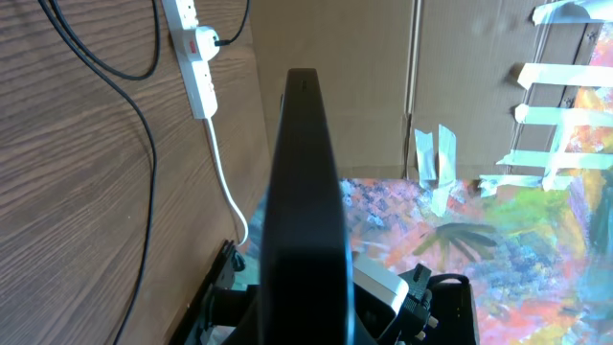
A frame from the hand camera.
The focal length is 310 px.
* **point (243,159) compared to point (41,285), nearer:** point (41,285)
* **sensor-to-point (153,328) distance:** 17.8 inches
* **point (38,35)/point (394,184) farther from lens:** point (394,184)
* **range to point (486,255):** 45.9 inches
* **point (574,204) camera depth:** 40.2 inches
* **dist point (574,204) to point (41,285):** 53.2 inches
